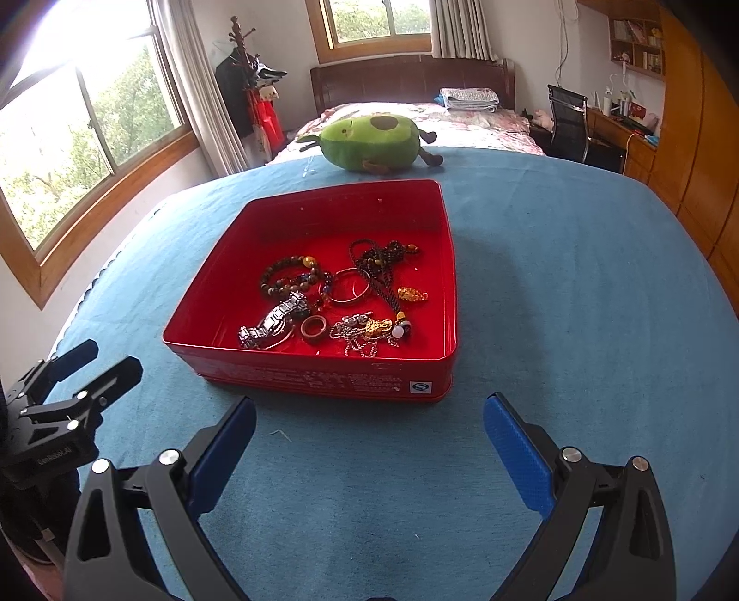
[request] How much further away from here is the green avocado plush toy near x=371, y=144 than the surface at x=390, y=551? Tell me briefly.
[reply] The gap is 10.6 inches.
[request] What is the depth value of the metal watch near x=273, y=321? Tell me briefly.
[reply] About 10.6 inches.
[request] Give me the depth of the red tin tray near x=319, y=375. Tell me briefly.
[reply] 7.5 inches or so.
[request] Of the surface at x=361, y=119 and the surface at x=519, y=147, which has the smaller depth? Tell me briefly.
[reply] The surface at x=361, y=119 is the nearer one.
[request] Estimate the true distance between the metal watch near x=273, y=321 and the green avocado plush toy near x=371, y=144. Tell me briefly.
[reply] The distance is about 13.4 inches.
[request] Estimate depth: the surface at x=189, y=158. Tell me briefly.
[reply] Roughly 55.3 inches.
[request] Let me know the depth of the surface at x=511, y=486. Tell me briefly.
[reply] The depth is 6.2 inches.
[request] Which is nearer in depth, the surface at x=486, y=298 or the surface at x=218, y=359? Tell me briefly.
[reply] It looks like the surface at x=218, y=359 is nearer.
